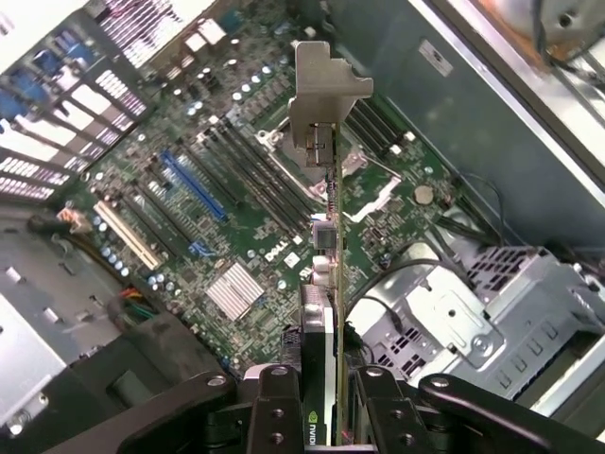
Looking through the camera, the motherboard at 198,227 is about 38.1 centimetres away.
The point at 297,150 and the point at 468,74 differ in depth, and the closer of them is the point at 468,74.
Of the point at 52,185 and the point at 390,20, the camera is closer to the point at 390,20.
